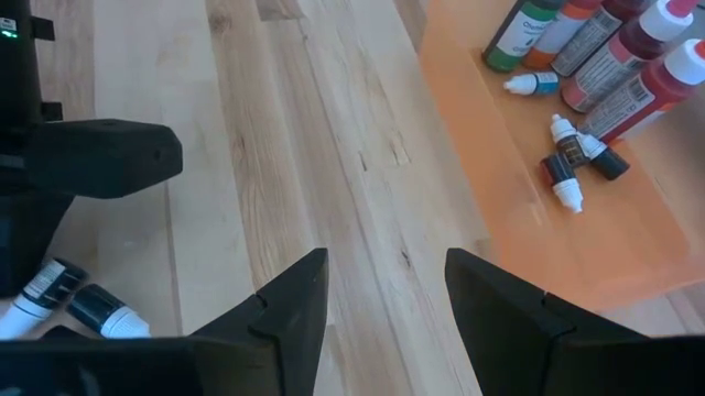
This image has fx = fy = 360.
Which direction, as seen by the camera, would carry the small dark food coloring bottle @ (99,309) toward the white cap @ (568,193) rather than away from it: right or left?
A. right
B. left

A

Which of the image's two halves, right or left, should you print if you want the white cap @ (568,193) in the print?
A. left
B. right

B

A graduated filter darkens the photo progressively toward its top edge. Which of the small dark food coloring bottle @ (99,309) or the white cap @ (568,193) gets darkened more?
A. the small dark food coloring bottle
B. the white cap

B

